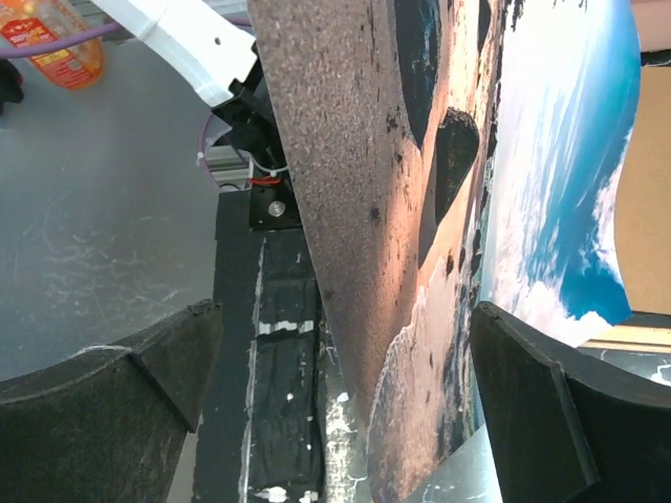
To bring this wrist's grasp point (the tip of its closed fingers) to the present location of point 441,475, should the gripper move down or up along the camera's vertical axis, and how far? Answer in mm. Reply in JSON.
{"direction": "down", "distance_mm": 185}

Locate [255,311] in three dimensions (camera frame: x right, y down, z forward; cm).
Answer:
(-8.6, 6.6, 50.2)

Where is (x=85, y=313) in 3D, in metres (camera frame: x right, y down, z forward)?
(-0.291, 0.073, 0.548)

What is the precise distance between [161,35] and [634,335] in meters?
0.505

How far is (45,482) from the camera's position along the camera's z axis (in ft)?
0.228

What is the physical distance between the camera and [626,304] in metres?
0.407

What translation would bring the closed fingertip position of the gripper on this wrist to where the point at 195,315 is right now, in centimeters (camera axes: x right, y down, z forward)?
(-4.1, -0.1, -2.1)

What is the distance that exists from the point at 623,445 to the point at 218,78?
0.435 meters

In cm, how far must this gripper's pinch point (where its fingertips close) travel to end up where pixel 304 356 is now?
34.0

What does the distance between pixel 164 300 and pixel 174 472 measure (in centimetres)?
44.8

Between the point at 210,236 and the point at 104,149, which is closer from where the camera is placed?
the point at 210,236

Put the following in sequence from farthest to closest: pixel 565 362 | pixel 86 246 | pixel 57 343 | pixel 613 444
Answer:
1. pixel 86 246
2. pixel 57 343
3. pixel 565 362
4. pixel 613 444

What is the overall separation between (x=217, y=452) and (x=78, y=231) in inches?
13.28

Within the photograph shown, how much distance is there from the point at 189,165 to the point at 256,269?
18.3 centimetres

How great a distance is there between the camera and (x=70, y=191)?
0.623 meters

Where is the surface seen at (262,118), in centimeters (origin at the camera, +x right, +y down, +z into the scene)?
(-7.1, -13.0, 45.3)

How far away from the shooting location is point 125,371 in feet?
0.301

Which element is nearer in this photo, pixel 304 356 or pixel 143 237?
pixel 304 356

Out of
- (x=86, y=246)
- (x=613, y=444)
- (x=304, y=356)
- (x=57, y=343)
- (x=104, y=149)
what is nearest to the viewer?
(x=613, y=444)

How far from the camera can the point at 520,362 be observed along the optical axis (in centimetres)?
9.8

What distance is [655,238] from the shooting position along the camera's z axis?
0.439m

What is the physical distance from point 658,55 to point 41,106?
840 mm

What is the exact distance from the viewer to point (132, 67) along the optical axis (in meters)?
0.690

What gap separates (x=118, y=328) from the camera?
0.531m

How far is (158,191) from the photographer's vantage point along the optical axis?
1.947ft

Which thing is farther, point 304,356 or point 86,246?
point 86,246

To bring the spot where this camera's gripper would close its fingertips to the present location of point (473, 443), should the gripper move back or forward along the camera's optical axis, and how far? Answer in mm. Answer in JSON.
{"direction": "forward", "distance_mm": 261}
